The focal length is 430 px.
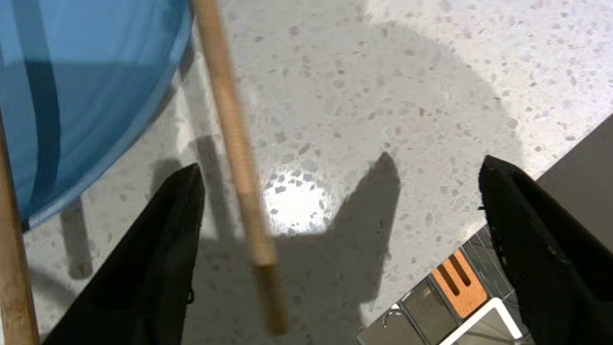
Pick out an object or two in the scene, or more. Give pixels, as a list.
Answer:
- plate (20, 87)

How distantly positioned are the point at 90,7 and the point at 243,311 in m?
0.12

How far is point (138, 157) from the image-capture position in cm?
16.5

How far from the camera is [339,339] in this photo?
0.17 meters

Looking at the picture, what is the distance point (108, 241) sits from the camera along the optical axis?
0.524 ft

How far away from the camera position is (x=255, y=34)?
0.17 meters

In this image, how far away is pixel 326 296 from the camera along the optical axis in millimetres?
175

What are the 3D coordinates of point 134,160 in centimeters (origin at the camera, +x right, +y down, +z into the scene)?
(-6.5, -0.4, 16.4)

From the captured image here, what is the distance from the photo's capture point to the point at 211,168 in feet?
0.55

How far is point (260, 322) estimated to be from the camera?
0.560 ft

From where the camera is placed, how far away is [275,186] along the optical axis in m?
0.17

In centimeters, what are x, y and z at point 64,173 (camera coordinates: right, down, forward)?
(-8.1, 0.1, 14.3)

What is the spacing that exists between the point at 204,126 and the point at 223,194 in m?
0.03
